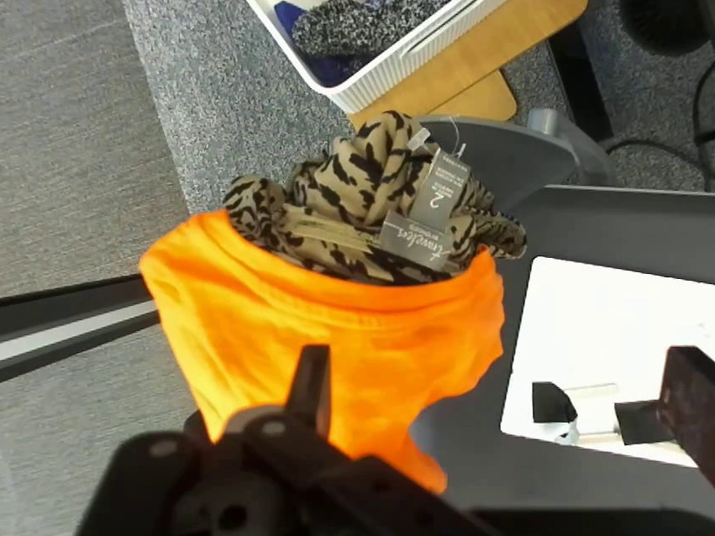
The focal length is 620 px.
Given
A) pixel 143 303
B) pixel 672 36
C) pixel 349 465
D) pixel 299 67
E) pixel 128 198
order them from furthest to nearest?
pixel 128 198
pixel 672 36
pixel 143 303
pixel 299 67
pixel 349 465

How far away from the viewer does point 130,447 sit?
0.353 ft

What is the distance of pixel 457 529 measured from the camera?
0.263 ft

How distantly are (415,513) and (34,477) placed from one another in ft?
5.986

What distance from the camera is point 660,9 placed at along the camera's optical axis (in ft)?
4.381

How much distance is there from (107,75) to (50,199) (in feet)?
1.097

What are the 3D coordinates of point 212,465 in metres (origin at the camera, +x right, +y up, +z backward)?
(-0.026, -0.036, -0.112)

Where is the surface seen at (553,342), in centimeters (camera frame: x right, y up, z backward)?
(21.8, -8.3, -67.8)

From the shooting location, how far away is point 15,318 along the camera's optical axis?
2.538 ft

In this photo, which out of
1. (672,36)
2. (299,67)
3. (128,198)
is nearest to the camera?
(299,67)

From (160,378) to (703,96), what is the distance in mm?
1447

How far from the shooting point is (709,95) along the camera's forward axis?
1.363 meters

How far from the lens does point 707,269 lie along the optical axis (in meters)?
0.648

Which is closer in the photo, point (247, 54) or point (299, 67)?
point (299, 67)

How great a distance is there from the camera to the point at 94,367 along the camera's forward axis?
1.573 meters

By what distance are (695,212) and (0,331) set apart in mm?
796

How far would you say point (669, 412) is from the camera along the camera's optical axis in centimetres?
15.3

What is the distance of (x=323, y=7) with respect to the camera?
67.8cm

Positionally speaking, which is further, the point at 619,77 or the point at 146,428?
the point at 146,428

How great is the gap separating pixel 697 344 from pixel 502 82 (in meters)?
0.870

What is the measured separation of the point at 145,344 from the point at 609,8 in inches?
53.14

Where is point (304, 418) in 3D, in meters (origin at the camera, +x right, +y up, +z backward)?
(-0.011, -0.030, -0.124)

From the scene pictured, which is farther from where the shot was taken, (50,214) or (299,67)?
(50,214)
